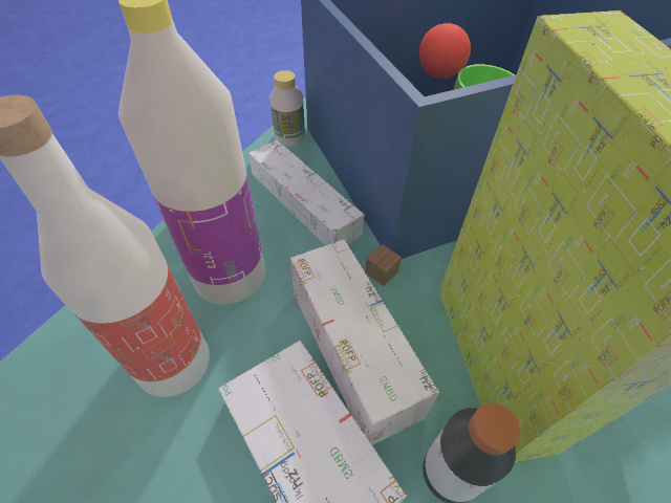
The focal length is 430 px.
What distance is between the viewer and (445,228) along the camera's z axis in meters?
0.530

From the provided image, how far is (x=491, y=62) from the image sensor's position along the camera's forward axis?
74.6cm

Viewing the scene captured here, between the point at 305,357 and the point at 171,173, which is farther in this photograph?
the point at 305,357

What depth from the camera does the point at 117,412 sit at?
1.383 feet

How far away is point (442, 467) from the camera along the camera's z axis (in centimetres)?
33.0

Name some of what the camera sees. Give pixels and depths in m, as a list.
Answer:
- bottle [190,155]: 0.333 m
- ball [445,50]: 0.547 m
- box [306,194]: 0.555 m

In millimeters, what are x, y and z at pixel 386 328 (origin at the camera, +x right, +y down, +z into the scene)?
(47, 72, 401)

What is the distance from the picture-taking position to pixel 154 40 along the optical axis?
290 mm

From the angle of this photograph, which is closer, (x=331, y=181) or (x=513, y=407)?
(x=513, y=407)

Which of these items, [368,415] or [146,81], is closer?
[146,81]

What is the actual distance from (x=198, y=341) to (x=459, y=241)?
27.6cm

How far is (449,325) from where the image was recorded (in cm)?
48.4

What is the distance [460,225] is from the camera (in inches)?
21.25

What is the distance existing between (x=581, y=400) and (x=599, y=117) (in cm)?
17.0

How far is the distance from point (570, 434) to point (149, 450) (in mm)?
365

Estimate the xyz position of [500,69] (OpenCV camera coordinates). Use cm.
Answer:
(22.4, -24.7, 58.4)

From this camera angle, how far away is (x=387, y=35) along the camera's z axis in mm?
630

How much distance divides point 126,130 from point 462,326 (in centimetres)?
35.9
